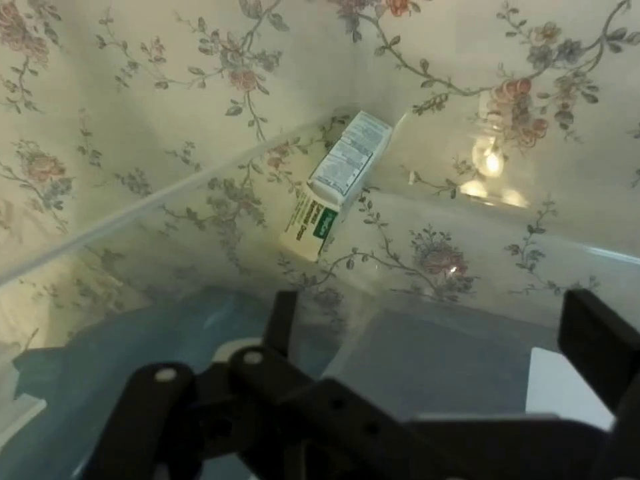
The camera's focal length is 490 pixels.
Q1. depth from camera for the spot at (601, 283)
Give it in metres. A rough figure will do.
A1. ~0.31 m

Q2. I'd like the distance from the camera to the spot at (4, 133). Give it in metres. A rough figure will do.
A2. ~0.42 m

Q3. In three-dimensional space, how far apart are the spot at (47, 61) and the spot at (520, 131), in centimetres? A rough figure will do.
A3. ~34 cm

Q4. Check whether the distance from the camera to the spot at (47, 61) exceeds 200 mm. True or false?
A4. true

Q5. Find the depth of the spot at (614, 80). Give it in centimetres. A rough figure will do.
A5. ~26 cm

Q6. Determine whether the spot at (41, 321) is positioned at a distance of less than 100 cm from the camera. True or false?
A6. true

